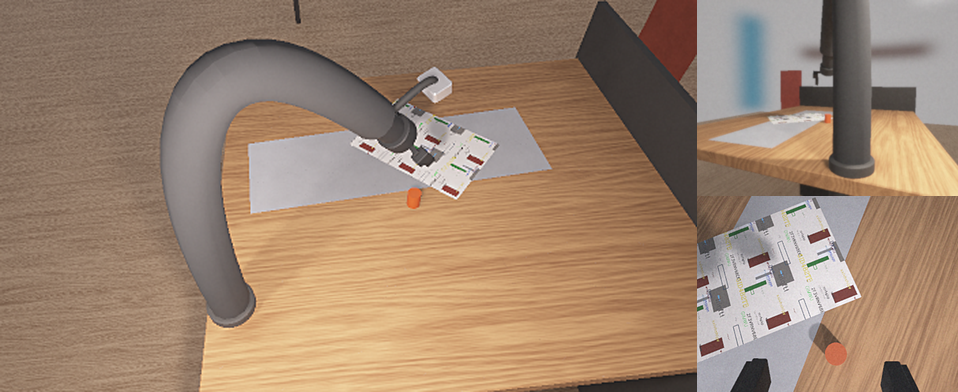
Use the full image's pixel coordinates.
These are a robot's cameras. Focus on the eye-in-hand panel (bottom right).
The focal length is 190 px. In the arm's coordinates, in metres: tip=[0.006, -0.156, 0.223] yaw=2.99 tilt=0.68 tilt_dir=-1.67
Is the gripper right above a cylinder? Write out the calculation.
Cylinder: pixel (836, 354)
Spot straight below the gripper: (830, 356)
Error right in the image ~ 0.008 m
Error up in the image ~ 0.003 m
Image right, in the arm's axes = (cos(yaw), sin(yaw)) = (cos(2.99), sin(2.99)) = (-0.989, 0.151)
Image up, in the arm's axes = (-sin(yaw), cos(yaw)) = (-0.151, -0.989)
Move = error right * image right + error up * image up = 0.008 * (-0.989, 0.151) + 0.003 * (-0.151, -0.989) = (-0.008, -0.002) m
New position = tip + move = (0.006, -0.156) + (-0.008, -0.002) = (-0.002, -0.158) m
Distance to move = sqrt((-0.008)**2 + (-0.002)**2) = 0.008 m
Lined up (within 0.02 m)? 0.008 < 0.02, so yes
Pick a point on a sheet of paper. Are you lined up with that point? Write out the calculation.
Sheet of paper: pixel (758, 280)
Spot straight below the gripper: (830, 356)
Error right in the image ~ -0.126 m
Error up in the image ~ 0.119 m
Image right, in the arm's axes = (cos(yaw), sin(yaw)) = (cos(2.99), sin(2.99)) = (-0.989, 0.151)
Image up, in the arm's axes = (-sin(yaw), cos(yaw)) = (-0.151, -0.989)
Move = error right * image right + error up * image up = -0.126 * (-0.989, 0.151) + 0.119 * (-0.151, -0.989) = (0.107, -0.137) m
New position = tip + move = (0.006, -0.156) + (0.107, -0.137) = (0.113, -0.293) m
Distance to move = sqrt(0.107**2 + (-0.137)**2) = 0.174 m
Lined up (within 0.02 m)? 0.174 >= 0.02, so no
